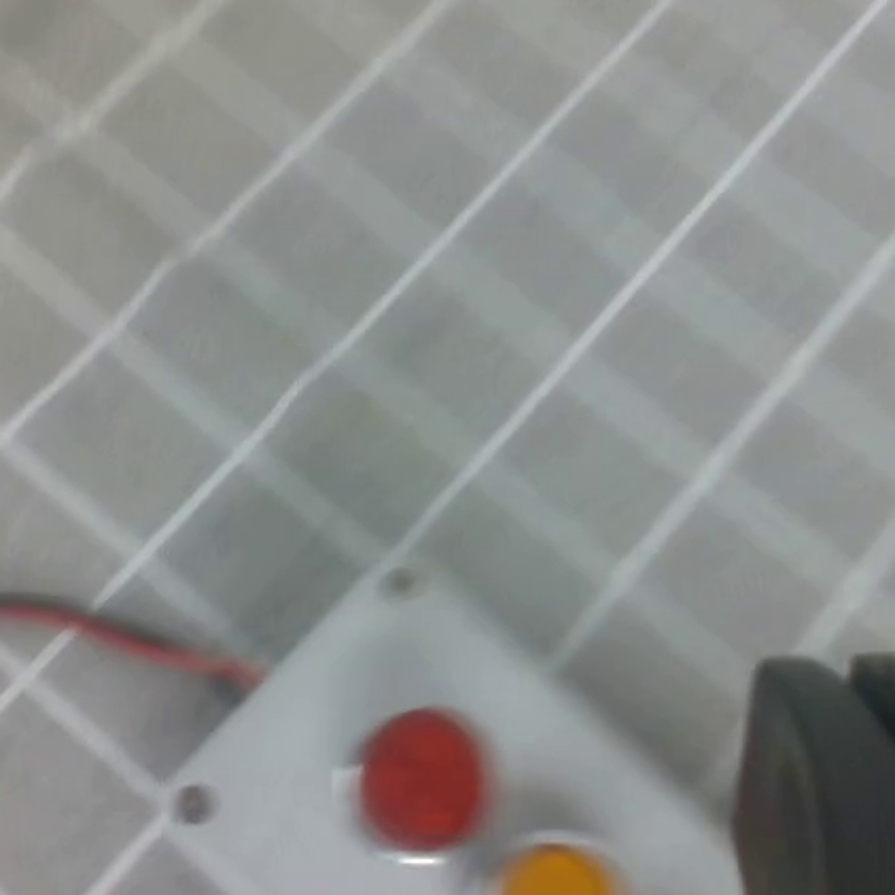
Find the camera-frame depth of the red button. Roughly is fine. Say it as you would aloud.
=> Nine inches.
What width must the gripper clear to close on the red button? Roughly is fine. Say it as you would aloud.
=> One inch.
